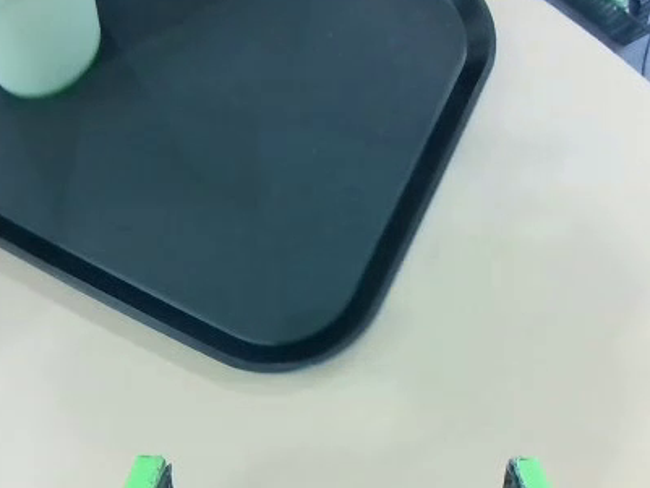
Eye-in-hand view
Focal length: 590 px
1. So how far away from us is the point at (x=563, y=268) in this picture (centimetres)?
Approx. 33.2 cm.
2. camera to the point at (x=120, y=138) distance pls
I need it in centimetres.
Approx. 29.1 cm.
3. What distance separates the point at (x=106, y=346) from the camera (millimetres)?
Approx. 279 mm.
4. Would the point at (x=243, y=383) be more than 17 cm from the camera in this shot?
Yes.
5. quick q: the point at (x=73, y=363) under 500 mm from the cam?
Yes.
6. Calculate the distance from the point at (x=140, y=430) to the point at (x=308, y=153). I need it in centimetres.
Approx. 16.8 cm.
